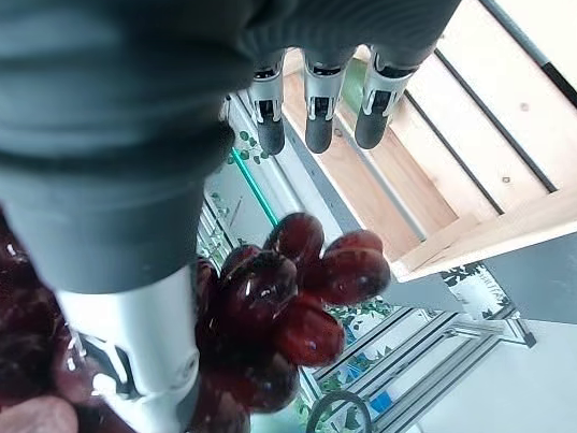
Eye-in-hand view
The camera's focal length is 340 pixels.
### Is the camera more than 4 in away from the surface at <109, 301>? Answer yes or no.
No.

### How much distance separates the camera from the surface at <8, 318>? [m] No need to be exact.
0.10 m.

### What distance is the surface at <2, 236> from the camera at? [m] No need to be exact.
0.11 m.

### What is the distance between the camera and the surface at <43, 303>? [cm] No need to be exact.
10 cm.

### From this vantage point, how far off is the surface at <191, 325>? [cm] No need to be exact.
8 cm.

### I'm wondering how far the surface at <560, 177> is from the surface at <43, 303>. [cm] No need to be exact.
42 cm.

